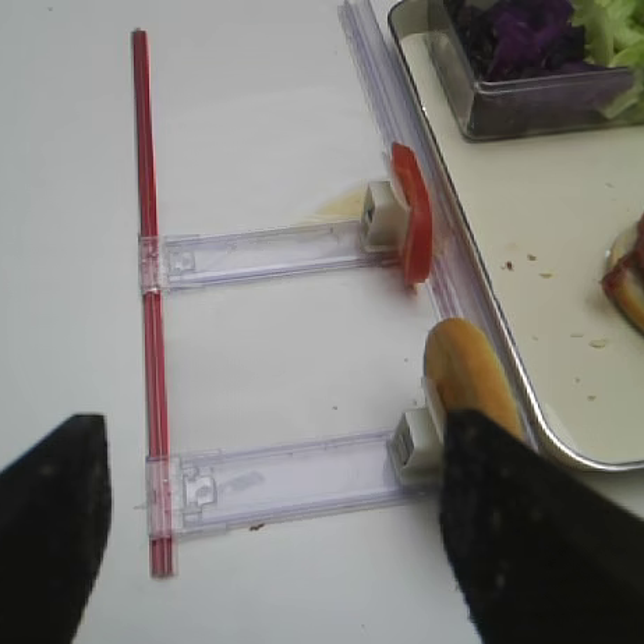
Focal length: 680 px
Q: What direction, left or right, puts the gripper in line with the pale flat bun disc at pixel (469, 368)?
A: right
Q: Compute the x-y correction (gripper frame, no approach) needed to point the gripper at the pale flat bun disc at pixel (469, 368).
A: 7.3 cm right and 4.5 cm down
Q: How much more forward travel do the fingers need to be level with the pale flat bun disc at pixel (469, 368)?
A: 12.4 cm
